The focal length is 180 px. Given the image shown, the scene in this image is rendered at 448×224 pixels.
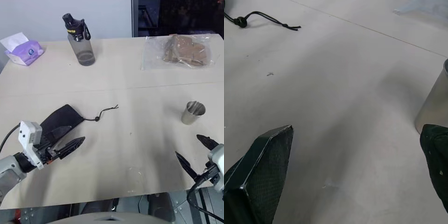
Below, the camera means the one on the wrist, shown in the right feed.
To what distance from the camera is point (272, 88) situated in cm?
22.9

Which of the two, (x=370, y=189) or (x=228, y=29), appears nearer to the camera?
(x=370, y=189)

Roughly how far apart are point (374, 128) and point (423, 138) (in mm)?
115

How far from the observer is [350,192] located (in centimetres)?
15.6

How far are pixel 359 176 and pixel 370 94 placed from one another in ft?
0.384

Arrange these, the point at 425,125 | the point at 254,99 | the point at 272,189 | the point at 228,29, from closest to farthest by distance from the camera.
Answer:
1. the point at 272,189
2. the point at 425,125
3. the point at 254,99
4. the point at 228,29

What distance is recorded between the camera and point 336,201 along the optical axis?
15.0cm

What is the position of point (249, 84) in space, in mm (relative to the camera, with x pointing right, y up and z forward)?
(-108, 35, 230)

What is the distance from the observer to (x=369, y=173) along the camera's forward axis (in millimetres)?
169

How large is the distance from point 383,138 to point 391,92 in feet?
0.264

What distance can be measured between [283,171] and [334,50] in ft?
0.825

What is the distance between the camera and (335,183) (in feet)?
0.521

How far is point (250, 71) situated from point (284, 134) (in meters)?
0.191

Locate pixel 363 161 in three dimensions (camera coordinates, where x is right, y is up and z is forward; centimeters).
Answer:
(2.7, -4.8, 17.7)

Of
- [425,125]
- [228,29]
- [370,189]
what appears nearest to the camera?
[425,125]

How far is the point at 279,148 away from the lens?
0.080 metres

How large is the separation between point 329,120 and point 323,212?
95mm

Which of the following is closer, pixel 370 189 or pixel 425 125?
pixel 425 125

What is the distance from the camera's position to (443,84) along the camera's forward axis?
0.175 meters

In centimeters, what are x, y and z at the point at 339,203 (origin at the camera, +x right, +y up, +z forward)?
(0.3, -7.5, 14.9)

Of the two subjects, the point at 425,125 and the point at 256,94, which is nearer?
the point at 425,125

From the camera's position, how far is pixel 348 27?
14.08 inches

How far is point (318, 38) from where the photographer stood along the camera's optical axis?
317mm
